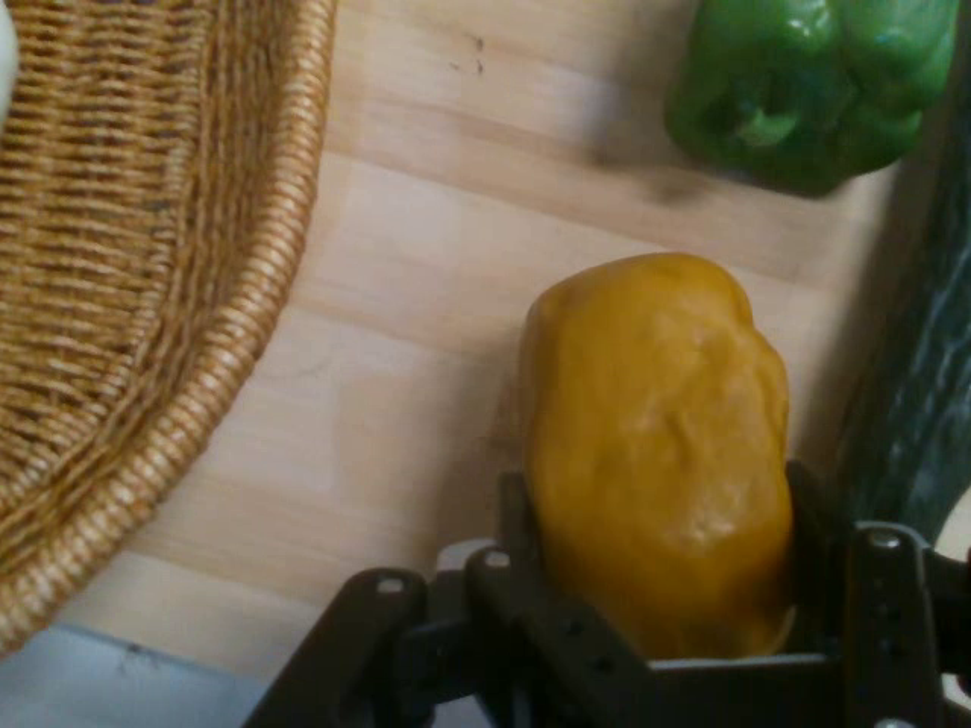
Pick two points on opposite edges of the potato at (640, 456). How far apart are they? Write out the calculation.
Real size: about 4.5 cm
Opposite edges: (523, 460), (784, 453)
Apparent size = sqrt((784 - 523)^2 + (460 - 453)^2) = 261 px
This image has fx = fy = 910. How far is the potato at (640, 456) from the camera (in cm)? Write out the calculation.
Distance = focal length * real size / apparent size = 910 * 4.5 / 261 = 15.7 cm
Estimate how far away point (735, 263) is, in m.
0.258
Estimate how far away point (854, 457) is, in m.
0.222
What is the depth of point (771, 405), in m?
0.160
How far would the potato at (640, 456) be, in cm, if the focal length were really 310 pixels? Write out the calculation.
Distance = focal length * real size / apparent size = 310 * 4.5 / 261 = 5.3 cm
